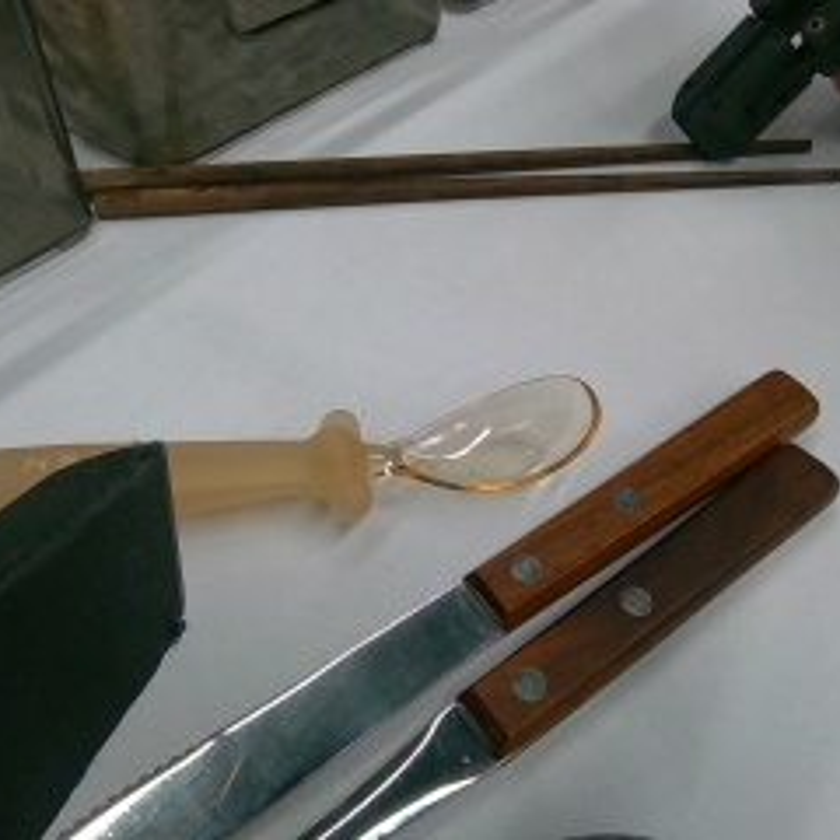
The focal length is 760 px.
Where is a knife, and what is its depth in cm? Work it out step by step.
Position in the image: (558, 670)
Endpoints: (546, 627), (596, 690)
Size in the image = √((596 - 546)² + (690 - 627)²) = 80 px
True size ≈ 1.4 cm
Depth = focal length · true size / size in the image = 760 · 1.4 / 80 = 13.3 cm
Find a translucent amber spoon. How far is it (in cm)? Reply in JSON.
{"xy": [523, 428], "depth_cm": 18.0}
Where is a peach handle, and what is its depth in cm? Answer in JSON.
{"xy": [229, 474], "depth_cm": 14.9}
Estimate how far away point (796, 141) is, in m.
0.29
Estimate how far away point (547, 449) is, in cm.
17.8
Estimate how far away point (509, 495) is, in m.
0.17
